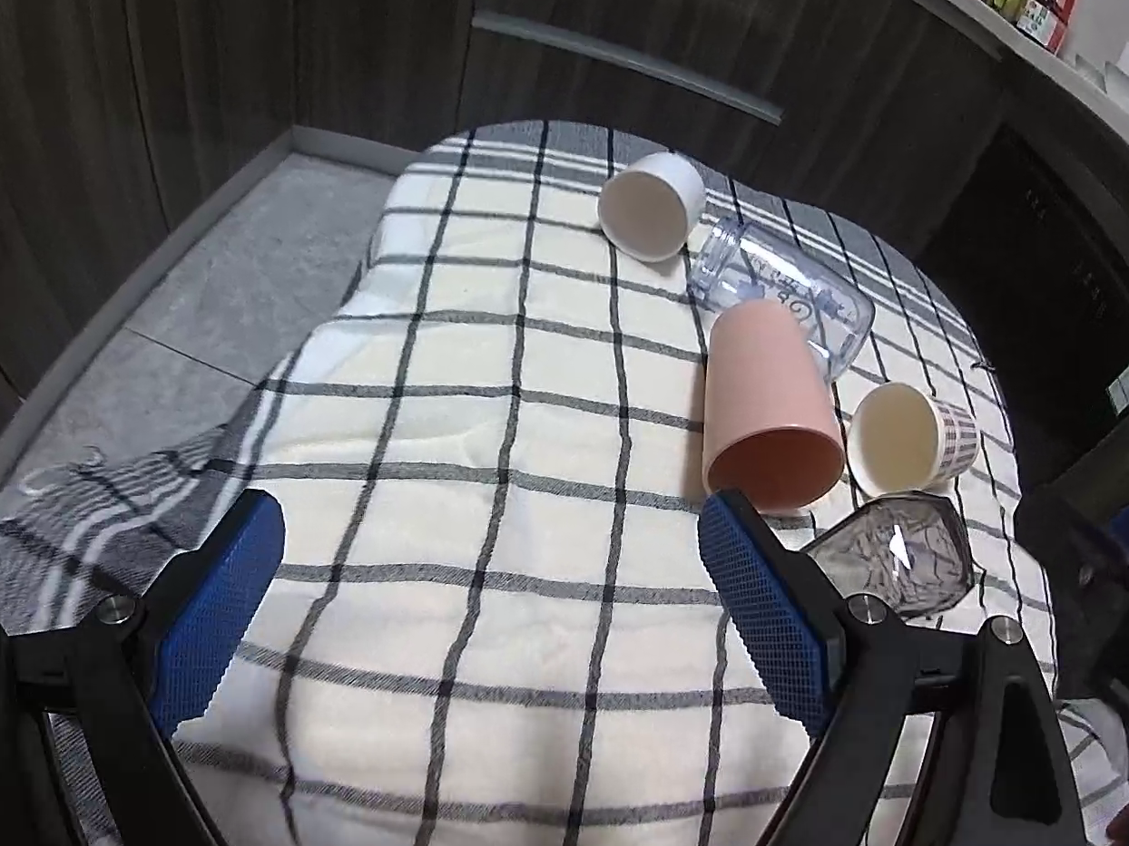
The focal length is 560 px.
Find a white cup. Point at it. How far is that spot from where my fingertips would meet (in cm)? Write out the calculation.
Where the fingertips would meet: pixel (489, 487), depth ≈ 13.1 cm
White cup: pixel (651, 203), depth ≈ 36.0 cm
Forward = object depth - fingertip depth = 36.0 - 13.1 = 22.9 cm
Right of the fingertips ≈ 10.9 cm
Down from the fingertips ≈ -12.9 cm
Total distance = √(forward² + right² + down²) = √(22.9² + 10.9² + (-12.9)²) = 28.5 cm
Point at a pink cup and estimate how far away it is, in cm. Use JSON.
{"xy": [771, 432], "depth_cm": 24.7}
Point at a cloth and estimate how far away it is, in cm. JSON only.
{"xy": [489, 682], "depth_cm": 19.6}
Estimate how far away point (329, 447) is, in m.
0.255
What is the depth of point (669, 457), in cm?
28.5
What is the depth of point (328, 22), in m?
0.960
